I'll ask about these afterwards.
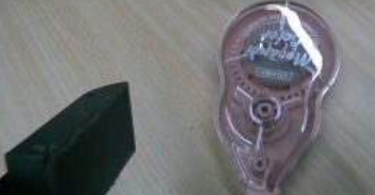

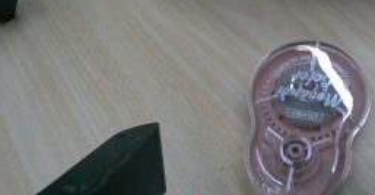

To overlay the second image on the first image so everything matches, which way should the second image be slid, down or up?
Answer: Up
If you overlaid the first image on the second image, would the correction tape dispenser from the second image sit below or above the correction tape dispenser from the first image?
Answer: Below
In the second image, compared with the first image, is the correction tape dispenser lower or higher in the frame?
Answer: Lower
